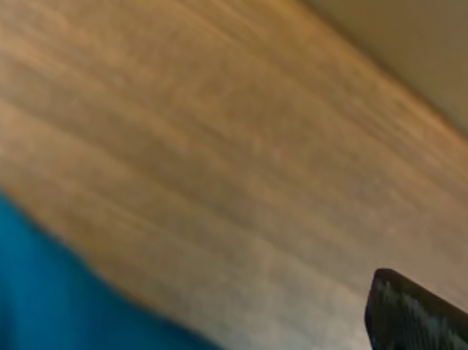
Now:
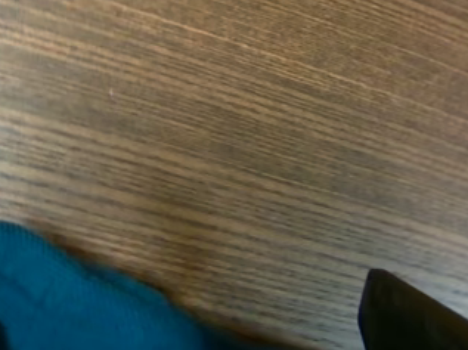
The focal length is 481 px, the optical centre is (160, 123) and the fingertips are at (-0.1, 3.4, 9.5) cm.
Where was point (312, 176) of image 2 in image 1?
[206, 197]
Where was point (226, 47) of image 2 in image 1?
[166, 90]
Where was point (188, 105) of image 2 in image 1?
[128, 126]
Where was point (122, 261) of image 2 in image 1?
[55, 229]
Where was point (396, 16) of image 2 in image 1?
[291, 97]
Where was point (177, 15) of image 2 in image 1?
[136, 58]
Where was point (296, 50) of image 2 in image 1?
[216, 104]
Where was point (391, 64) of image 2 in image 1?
[280, 130]
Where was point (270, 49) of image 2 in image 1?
[197, 99]
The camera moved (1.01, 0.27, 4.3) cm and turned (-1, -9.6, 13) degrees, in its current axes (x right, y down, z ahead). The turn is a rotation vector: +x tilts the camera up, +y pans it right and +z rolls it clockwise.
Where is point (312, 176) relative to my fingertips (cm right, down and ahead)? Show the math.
Match in image 1: (206, 197)
Lens distortion: small
With the camera's turn undone = (206, 197) rotated by (1, 9.6, -13) degrees = (304, 169)
Disparity in x = 304 - 312 = -8 px, too small to triangulate
Depth by eye ~ 13.5 cm
Right of the camera = (x - centre x) * depth / focal length = (312 - 160) * 13.5 / 481 = 4.3 cm
Down from the camera = (y - centre y) * depth / focal length = (176 - 123) * 13.5 / 481 = 1.5 cm
Offset = (right, down, depth) - fingertips = (4.3, 1.5, 13.5) - (-0.1, 3.4, 9.5) = (4.4, -1.9, 4.0) cm
If I closed now, would that point be between the fingertips? no
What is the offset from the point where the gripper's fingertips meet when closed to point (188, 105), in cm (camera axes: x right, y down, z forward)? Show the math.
Match in image 1: (128, 126)
Lens distortion: small
With the camera's turn undone = (128, 126) rotated by (1, 9.6, -13) degrees = (209, 116)
Disparity in x = 209 - 188 = 21 px
Pixels from centre = 209 - 160 = 49 px
Depth = (focal length * move right - pixels from centre * move ahead) / disparity = (481 * 1.01 - 49 * 4.3) / 21 = (485.81 - 210.7) / 21 = 275.11 / 21 = 13.1 cm
Right of the camera = (x - centre x) * depth / focal length = (188 - 160) * 13.1 / 481 = 0.8 cm
Down from the camera = (y - centre y) * depth / focal length = (105 - 123) * 13.1 / 481 = -0.5 cm
Offset = (right, down, depth) - fingertips = (0.8, -0.5, 13.1) - (-0.1, 3.4, 9.5) = (0.9, -3.9, 3.6) cm
If I closed now, would that point be between the fingertips? no
